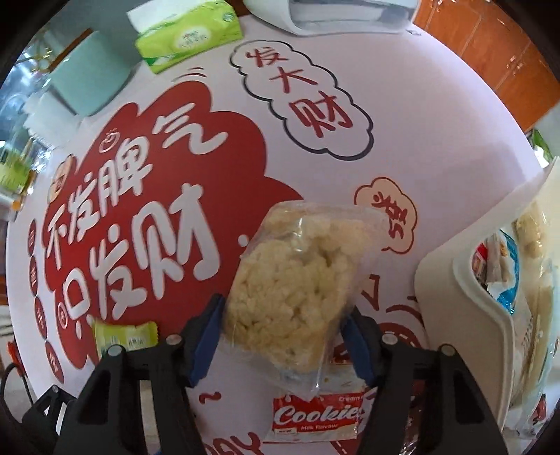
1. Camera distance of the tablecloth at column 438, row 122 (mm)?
about 149 millimetres
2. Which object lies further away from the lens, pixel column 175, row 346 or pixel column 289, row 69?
pixel column 289, row 69
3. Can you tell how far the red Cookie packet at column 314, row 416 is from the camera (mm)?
about 99 millimetres
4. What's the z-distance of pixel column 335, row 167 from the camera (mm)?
about 144 millimetres
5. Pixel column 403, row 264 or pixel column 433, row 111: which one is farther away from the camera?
pixel column 433, row 111
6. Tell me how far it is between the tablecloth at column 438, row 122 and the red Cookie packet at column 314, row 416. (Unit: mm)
about 274 millimetres
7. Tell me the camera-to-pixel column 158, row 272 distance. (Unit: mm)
about 137 millimetres
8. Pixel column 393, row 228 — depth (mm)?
about 134 millimetres
